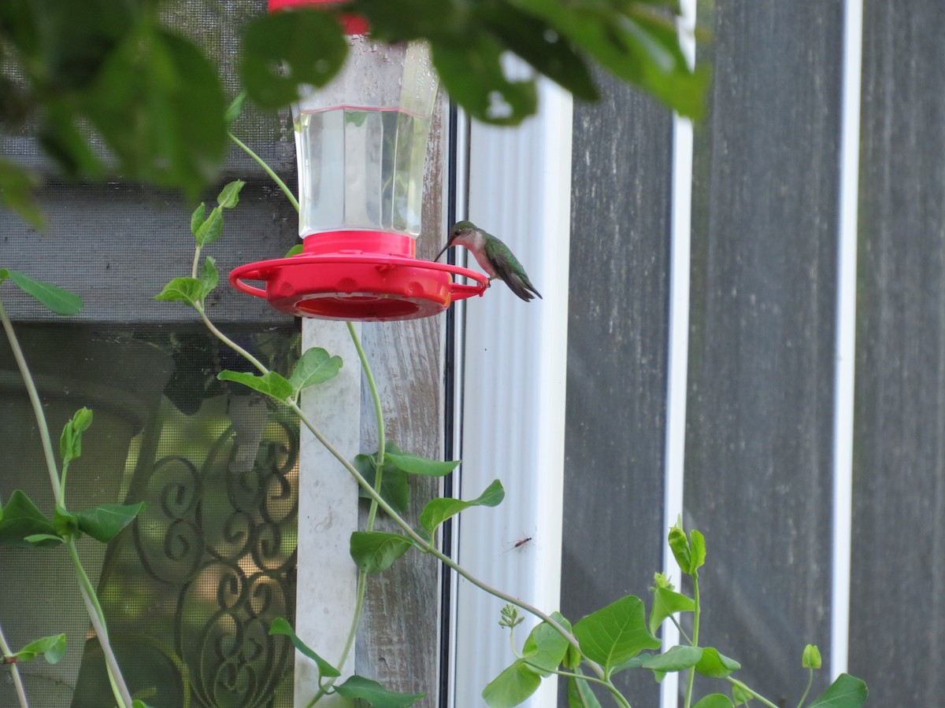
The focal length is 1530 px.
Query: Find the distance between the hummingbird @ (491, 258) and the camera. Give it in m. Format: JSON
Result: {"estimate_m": 1.15}
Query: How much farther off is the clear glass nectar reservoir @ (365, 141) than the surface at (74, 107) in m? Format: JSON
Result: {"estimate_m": 0.59}
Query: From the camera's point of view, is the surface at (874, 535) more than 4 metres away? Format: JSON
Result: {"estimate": false}
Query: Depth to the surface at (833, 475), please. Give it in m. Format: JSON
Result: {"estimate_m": 1.44}
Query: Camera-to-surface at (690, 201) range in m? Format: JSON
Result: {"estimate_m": 1.39}
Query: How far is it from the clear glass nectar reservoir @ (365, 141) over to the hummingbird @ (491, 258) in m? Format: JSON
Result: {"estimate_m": 0.13}
